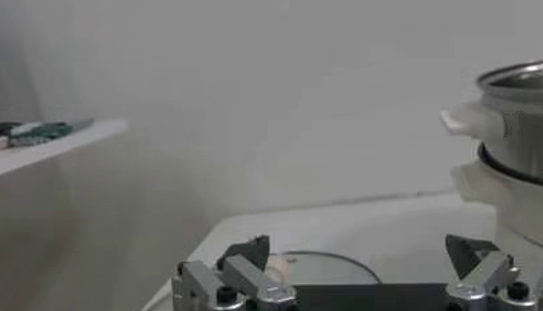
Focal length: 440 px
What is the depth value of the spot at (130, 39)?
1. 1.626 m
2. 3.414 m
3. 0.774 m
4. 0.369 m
3.
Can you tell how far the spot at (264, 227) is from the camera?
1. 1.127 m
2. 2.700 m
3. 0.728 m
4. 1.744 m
3.
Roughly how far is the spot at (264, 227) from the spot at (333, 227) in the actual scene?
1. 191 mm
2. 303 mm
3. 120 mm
3.
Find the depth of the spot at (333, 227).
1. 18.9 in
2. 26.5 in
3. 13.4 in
2.
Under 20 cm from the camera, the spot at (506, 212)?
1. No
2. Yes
1.
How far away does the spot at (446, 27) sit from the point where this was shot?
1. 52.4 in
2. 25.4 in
2.
